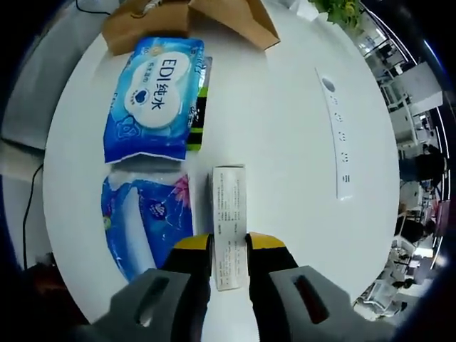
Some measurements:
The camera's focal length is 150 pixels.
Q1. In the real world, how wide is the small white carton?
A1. For the small white carton, the width is 27 millimeters.

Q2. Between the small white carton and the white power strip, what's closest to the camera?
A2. Between the small white carton and the white power strip, the lens is nearest to the small white carton.

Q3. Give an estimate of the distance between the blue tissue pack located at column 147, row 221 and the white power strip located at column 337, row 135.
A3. The segment joining the blue tissue pack and the white power strip has a length of 326 millimeters.

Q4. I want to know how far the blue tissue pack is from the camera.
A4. From the look of it, the blue tissue pack is 107 millimeters from the camera.

